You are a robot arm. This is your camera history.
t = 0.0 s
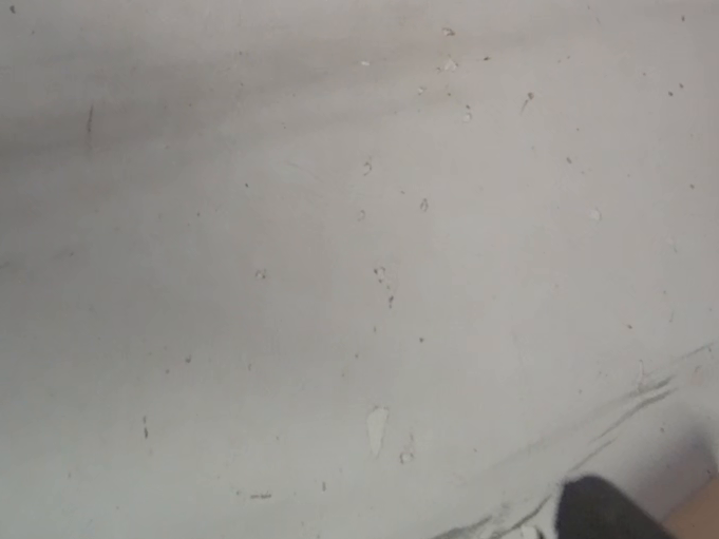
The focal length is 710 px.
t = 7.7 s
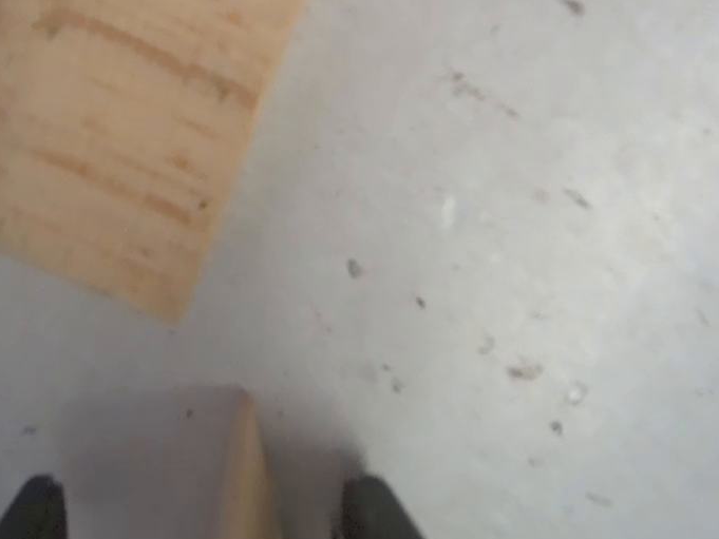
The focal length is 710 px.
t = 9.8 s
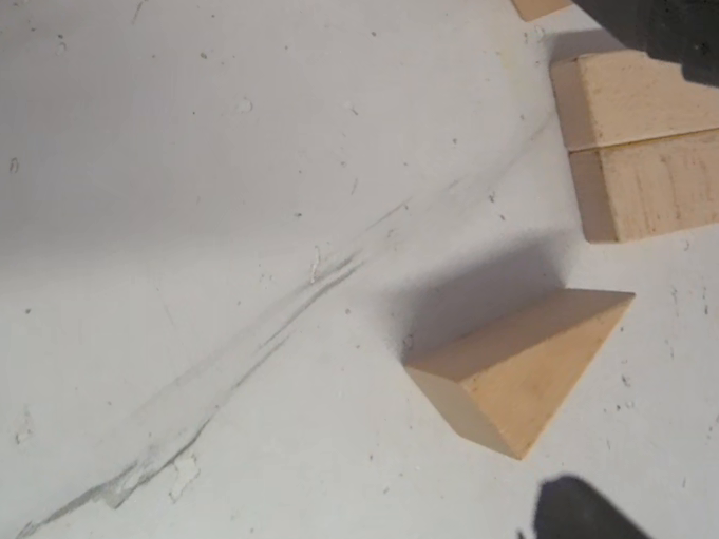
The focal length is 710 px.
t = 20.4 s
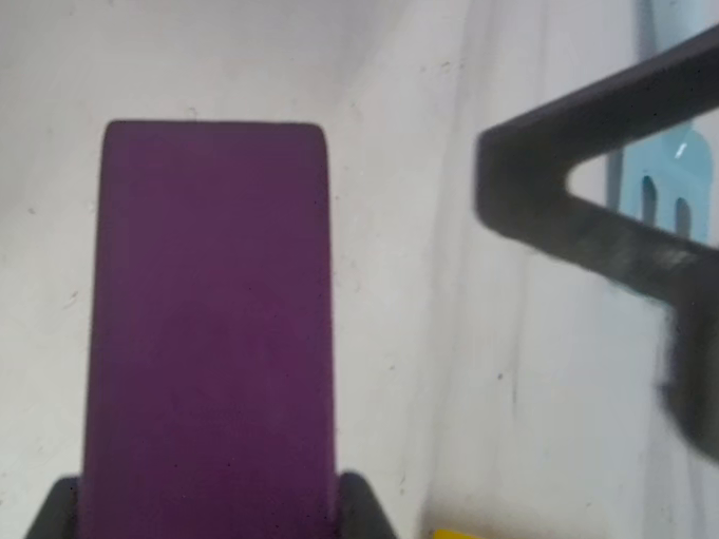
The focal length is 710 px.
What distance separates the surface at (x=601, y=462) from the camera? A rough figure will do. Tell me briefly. The depth at the surface at (x=601, y=462) is 30cm.
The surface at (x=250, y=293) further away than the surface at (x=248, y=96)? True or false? false
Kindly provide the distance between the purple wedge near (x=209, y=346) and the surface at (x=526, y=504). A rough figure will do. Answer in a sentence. The purple wedge near (x=209, y=346) and the surface at (x=526, y=504) sit about 19cm from each other.
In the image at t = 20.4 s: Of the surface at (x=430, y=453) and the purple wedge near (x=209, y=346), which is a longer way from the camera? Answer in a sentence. Of the two, the surface at (x=430, y=453) and the purple wedge near (x=209, y=346), the farther is the surface at (x=430, y=453).
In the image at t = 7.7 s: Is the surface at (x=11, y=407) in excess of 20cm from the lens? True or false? false
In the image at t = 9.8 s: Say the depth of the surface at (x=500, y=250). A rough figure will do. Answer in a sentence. Along the camera's viewing axis, the surface at (x=500, y=250) is 25cm out.
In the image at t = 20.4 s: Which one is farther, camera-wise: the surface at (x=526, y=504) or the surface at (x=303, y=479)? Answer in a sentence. Measured from the camera, the farther of the surface at (x=526, y=504) and the surface at (x=303, y=479) is the surface at (x=526, y=504).
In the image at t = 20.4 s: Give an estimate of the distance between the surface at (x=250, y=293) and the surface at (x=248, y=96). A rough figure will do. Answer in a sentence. The 3D distance between the surface at (x=250, y=293) and the surface at (x=248, y=96) comes to 11cm.
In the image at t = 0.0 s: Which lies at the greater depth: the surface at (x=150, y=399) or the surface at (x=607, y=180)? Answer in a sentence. Comparing the surface at (x=607, y=180) and the surface at (x=150, y=399), the more distant object is the surface at (x=607, y=180).
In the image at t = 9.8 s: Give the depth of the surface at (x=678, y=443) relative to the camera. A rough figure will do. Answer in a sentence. The z-distance from the camera to the surface at (x=678, y=443) is 28cm.
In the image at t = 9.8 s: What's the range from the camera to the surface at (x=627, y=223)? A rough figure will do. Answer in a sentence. The camera sees the surface at (x=627, y=223) at a depth of 25cm.
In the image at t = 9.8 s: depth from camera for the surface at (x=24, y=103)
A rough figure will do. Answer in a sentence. The camera's distance to the surface at (x=24, y=103) comes out to 18cm.
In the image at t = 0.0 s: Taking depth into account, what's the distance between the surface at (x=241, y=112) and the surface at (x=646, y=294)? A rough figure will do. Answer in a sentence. Measured in 3D, the distance from the surface at (x=241, y=112) to the surface at (x=646, y=294) is 15cm.
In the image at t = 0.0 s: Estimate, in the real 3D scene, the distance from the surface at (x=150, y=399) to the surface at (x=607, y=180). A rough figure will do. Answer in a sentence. The direct distance between the surface at (x=150, y=399) and the surface at (x=607, y=180) works out to 17cm.
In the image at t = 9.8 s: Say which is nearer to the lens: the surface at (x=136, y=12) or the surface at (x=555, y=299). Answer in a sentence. From the camera's viewpoint, the closer of the surface at (x=136, y=12) and the surface at (x=555, y=299) is the surface at (x=136, y=12).
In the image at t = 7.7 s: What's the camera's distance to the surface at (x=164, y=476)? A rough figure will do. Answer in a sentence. As far as I can tell, the surface at (x=164, y=476) is 10cm from the camera.
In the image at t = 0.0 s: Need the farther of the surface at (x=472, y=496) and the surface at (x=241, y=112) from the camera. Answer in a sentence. Given the surface at (x=472, y=496) and the surface at (x=241, y=112), the farther one from the lens is the surface at (x=472, y=496).
